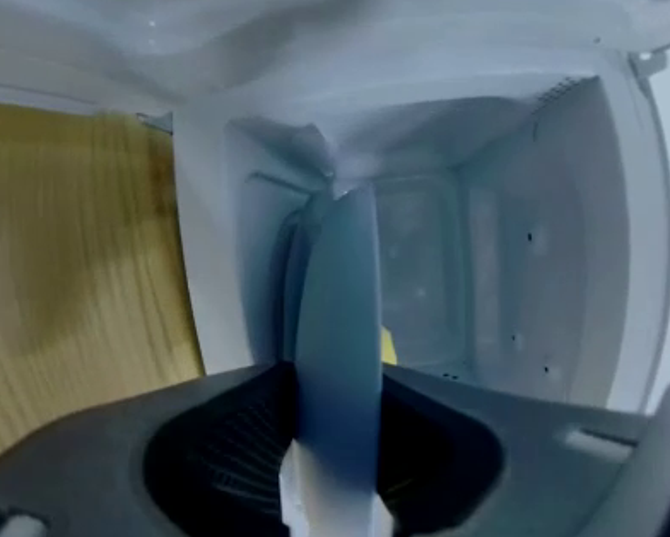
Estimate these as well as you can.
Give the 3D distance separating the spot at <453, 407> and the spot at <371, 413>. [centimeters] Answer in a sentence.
Taking depth into account, the spot at <453, 407> and the spot at <371, 413> are 2.5 centimeters apart.

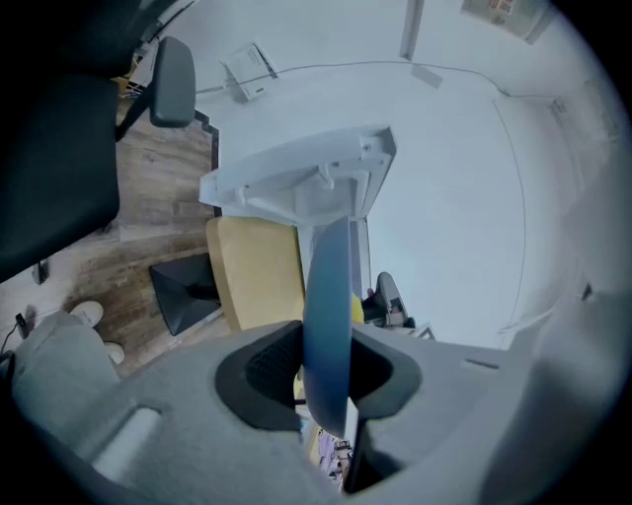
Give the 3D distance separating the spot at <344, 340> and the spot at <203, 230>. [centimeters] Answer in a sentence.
Taking depth into account, the spot at <344, 340> and the spot at <203, 230> are 109.1 centimeters apart.

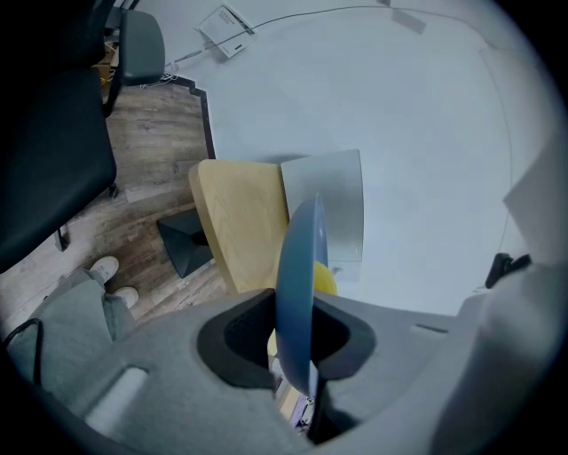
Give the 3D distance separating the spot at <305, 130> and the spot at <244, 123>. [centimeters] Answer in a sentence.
Taking depth into account, the spot at <305, 130> and the spot at <244, 123> are 40.6 centimeters apart.

